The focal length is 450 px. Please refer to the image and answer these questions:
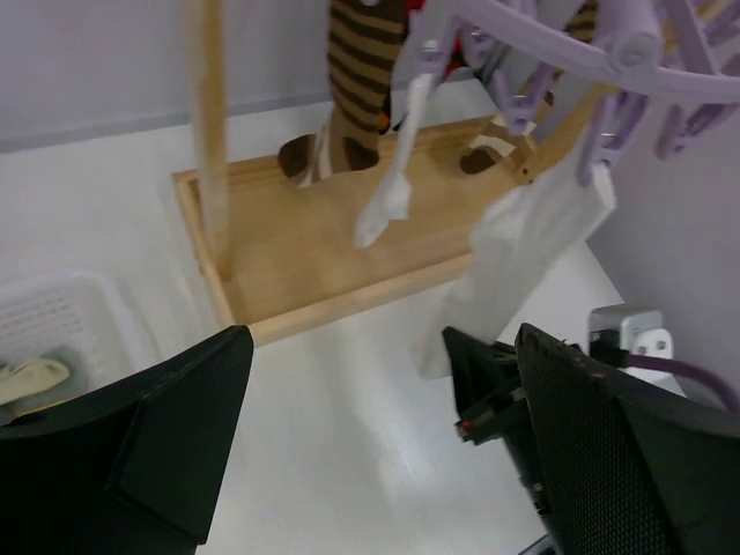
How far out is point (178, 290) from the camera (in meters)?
0.556

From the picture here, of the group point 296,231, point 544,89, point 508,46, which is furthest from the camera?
point 508,46

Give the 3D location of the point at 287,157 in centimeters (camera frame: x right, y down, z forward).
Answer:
(-11.9, -16.1, 60.4)

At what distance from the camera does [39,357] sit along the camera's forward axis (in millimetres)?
464

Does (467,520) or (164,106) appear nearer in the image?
(467,520)

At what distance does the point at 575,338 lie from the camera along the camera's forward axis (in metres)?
0.682

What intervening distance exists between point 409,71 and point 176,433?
2.717 feet

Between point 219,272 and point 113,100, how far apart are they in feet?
0.980

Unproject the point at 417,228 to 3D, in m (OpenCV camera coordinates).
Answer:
(0.063, -0.075, 0.685)

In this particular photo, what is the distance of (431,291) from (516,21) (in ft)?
1.433

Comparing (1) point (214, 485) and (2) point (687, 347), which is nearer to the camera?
(1) point (214, 485)

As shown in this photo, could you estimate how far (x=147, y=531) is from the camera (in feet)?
0.285

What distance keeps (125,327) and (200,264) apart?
0.131 m

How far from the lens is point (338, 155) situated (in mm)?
549

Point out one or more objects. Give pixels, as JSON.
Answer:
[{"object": "lavender hanger", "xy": [630, 49]}]

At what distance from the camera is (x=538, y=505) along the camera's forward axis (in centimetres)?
29.4

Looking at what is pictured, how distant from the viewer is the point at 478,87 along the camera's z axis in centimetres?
87.4

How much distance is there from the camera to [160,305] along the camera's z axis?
0.544 m
